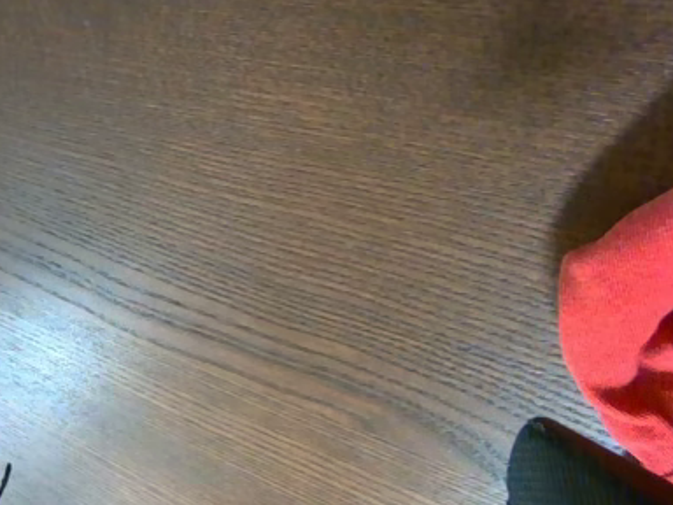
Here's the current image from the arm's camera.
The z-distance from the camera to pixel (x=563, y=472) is 8.8 cm.
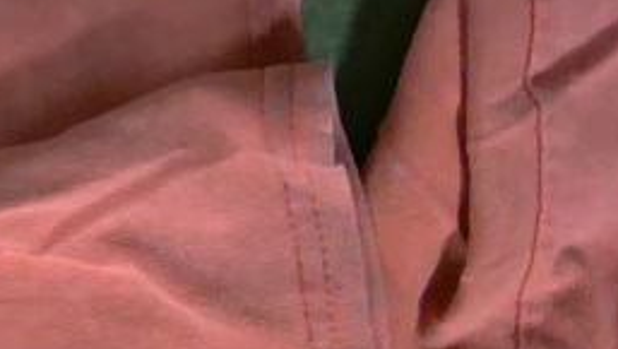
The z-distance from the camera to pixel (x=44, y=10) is 18.1 cm.
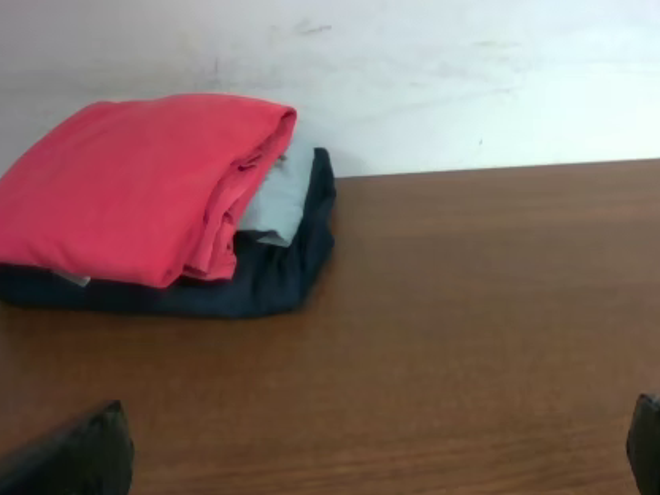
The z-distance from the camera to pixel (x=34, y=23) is 56.5 cm.
